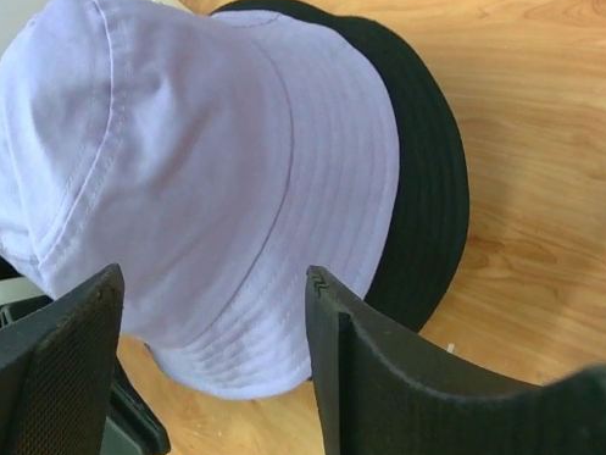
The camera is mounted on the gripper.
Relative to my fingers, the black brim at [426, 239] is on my right.
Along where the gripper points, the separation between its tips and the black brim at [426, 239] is 3 in.
